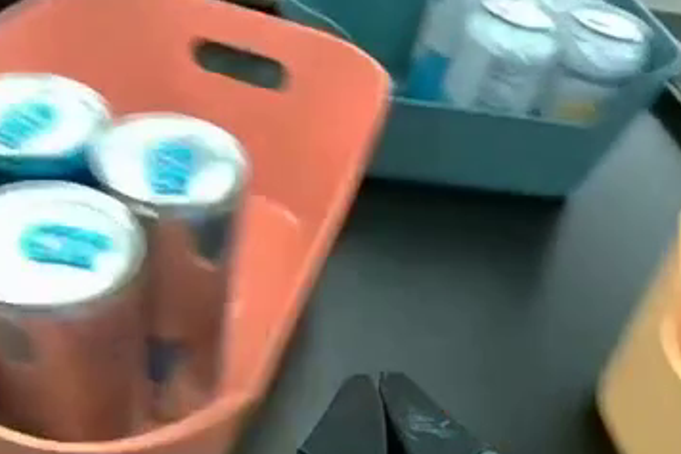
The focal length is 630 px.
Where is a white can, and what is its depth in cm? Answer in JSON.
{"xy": [502, 68], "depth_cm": 39.6}
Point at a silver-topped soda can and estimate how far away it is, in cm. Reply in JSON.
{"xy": [43, 248], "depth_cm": 17.9}
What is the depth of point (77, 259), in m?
0.178
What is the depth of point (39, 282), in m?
0.169
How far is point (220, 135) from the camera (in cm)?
23.7
